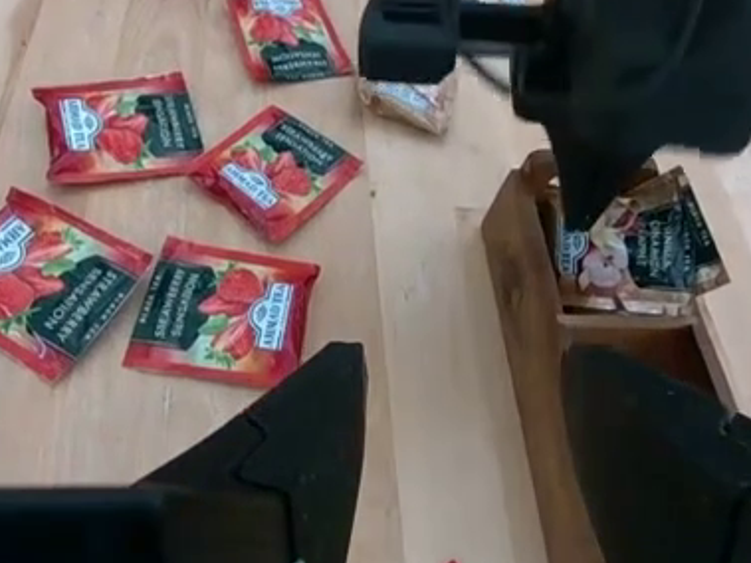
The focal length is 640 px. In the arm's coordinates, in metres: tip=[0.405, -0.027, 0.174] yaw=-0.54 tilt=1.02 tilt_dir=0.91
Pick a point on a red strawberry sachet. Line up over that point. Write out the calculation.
Red strawberry sachet: pixel (123, 131)
Where the gripper would land: (337, 560)
Offset right in the image ~ -0.124 m
Offset up in the image ~ 0.189 m
Image right, in the arm's axes = (cos(yaw), sin(yaw)) = (cos(-0.54), sin(-0.54)) = (0.858, -0.514)
Image up, in the arm's axes = (-sin(yaw), cos(yaw)) = (0.514, 0.858)
Move = offset right * image right + offset up * image up = -0.124 * (0.858, -0.514) + 0.189 * (0.514, 0.858) = (-0.009, 0.226) m
New position = tip + move = (0.405, -0.027) + (-0.009, 0.226) = (0.396, 0.199) m
Distance to move = sqrt((-0.009)**2 + 0.226**2) = 0.226 m
Lined up already (within 0.02 m)? 0.226 >= 0.02, so no
